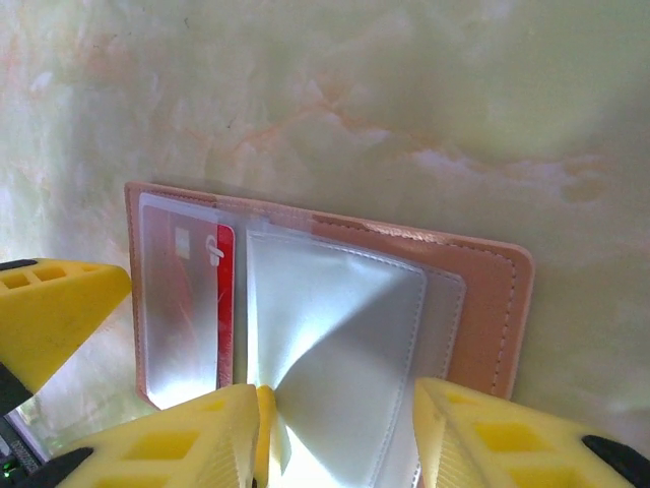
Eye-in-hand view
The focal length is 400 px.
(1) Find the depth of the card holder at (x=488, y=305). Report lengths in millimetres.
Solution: It's about 94 millimetres away.
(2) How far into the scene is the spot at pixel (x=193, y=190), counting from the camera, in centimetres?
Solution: I'd estimate 15.3 centimetres.
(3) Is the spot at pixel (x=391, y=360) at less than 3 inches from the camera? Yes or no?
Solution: No
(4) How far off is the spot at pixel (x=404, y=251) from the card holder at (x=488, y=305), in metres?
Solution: It comes to 0.024 metres.
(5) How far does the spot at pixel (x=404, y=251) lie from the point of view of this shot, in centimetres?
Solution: Maybe 10.4 centimetres.
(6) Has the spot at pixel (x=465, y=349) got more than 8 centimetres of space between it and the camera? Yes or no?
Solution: Yes
